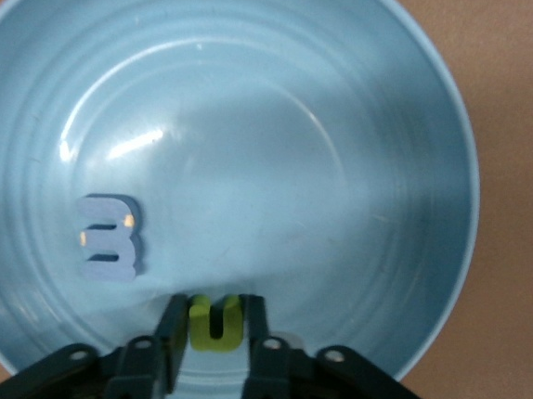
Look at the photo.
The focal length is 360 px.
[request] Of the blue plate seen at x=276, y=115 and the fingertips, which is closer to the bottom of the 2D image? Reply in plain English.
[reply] The fingertips are closer to the bottom edge than the blue plate seen at x=276, y=115.
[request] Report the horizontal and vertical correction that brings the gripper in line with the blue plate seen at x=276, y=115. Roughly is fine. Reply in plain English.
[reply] Roughly 3 centimeters right and 10 centimeters up.
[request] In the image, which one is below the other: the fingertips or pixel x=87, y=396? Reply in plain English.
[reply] In the image, pixel x=87, y=396 is below the fingertips.
